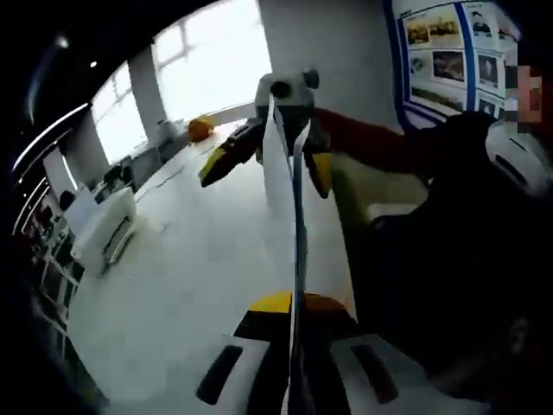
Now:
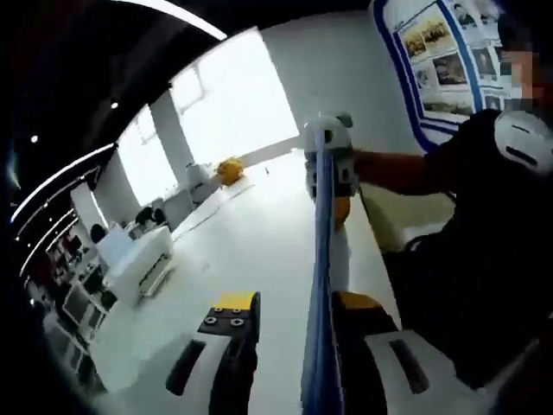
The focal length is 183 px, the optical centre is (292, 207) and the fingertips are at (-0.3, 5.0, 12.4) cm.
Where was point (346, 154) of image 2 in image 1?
[307, 113]
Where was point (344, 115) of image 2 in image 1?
[312, 72]
